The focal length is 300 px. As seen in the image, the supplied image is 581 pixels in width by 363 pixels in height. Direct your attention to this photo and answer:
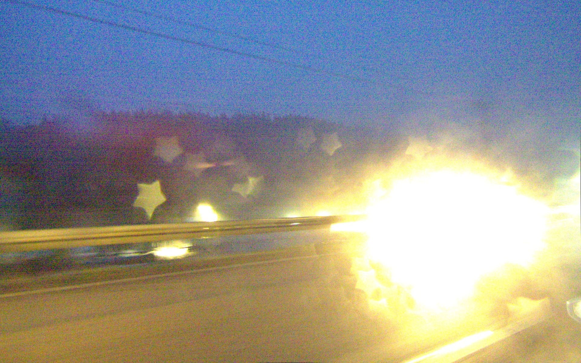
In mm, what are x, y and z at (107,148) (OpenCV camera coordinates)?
(-12132, -2206, 19529)

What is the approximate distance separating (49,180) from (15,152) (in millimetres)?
2154

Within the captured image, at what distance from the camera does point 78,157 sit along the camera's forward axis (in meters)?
21.4

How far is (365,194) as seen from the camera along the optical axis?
10.2 m

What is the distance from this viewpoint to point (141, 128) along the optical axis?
21146 millimetres

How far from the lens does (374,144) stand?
994 centimetres

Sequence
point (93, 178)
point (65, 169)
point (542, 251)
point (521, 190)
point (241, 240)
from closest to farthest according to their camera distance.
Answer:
point (521, 190)
point (542, 251)
point (65, 169)
point (93, 178)
point (241, 240)

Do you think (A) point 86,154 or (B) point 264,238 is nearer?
(A) point 86,154

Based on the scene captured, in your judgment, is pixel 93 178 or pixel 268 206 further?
pixel 93 178

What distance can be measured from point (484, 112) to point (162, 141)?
21.9 m

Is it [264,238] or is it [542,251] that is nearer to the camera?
[542,251]

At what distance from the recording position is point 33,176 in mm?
17037

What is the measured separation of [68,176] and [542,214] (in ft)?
77.5

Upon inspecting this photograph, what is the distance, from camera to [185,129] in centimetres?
2155

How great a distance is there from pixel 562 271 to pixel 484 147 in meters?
14.7

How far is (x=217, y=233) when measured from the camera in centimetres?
608

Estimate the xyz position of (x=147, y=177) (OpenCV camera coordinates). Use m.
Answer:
(-10.75, -0.45, 22.05)

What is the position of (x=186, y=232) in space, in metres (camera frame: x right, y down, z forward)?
(-2.08, 0.92, 5.82)

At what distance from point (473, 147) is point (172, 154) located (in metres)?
20.1

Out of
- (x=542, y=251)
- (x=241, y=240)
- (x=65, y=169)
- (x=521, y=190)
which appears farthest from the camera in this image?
(x=241, y=240)

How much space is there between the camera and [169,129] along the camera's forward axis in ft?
71.6

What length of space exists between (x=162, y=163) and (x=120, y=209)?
16.0 ft

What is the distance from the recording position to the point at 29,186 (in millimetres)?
17004
